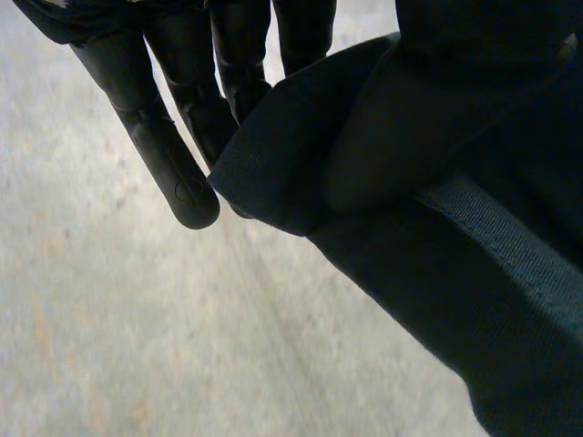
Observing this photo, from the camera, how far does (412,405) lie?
677 mm

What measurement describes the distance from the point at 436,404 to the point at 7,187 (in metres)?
0.90

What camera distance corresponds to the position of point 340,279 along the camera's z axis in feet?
2.41

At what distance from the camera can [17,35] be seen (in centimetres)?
75.9

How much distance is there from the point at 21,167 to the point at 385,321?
30.03 inches

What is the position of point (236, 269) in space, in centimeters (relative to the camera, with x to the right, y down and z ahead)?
(-10.8, 9.3, 69.1)

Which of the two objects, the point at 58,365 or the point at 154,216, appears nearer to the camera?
the point at 58,365

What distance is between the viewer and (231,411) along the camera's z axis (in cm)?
60.1

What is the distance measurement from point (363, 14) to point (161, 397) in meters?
1.11

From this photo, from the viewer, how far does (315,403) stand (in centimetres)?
63.8

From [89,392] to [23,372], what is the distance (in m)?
0.10

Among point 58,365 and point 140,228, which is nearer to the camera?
point 58,365

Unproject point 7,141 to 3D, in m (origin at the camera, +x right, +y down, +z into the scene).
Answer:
(-0.540, -0.152, 0.672)

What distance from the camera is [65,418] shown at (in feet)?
1.78

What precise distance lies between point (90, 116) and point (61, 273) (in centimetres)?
32.9

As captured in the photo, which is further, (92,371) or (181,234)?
(181,234)

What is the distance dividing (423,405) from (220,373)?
0.39 m

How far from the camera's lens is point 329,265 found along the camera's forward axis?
2.428 feet

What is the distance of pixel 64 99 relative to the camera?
28.81 inches

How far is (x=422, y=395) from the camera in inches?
27.12

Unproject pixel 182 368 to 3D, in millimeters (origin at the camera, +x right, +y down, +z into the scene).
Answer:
(-187, 251, 607)
